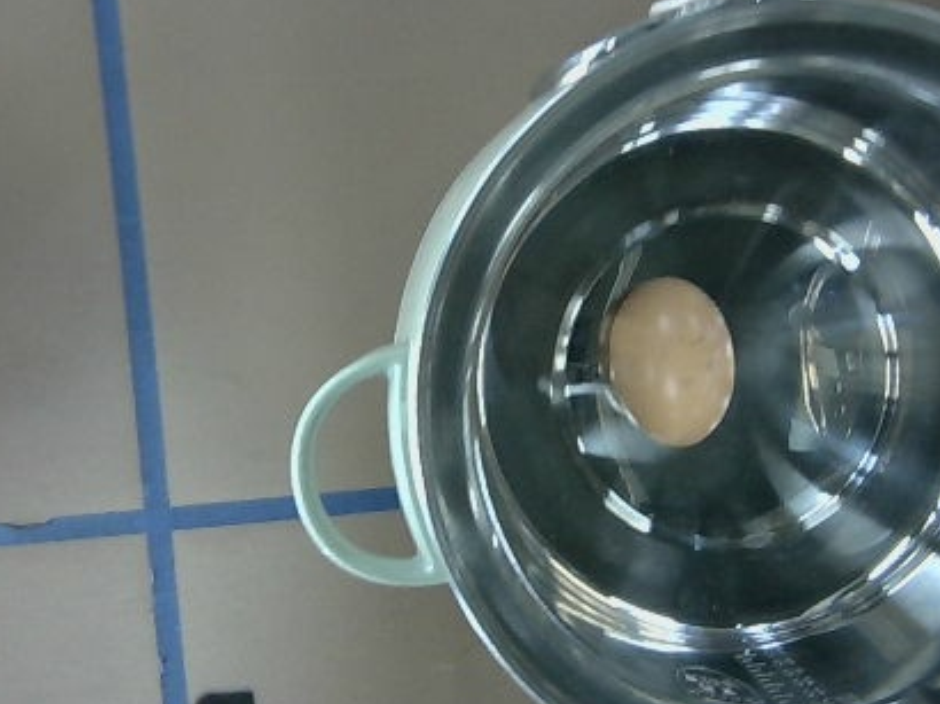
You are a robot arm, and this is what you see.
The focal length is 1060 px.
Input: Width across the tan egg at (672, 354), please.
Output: 0.046 metres.
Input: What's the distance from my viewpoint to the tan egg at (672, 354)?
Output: 0.384 metres.
